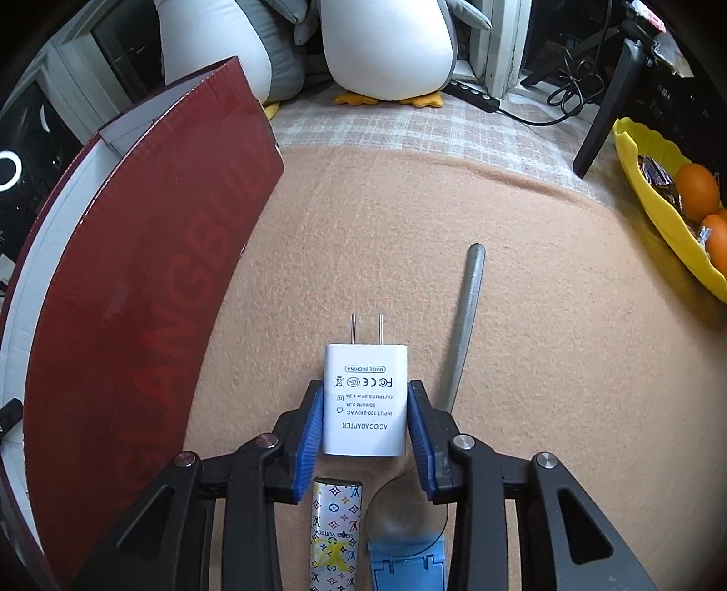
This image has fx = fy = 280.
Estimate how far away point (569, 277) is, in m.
0.138
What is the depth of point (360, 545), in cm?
10.3
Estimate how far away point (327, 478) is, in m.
0.115
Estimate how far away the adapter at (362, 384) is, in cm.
11.3
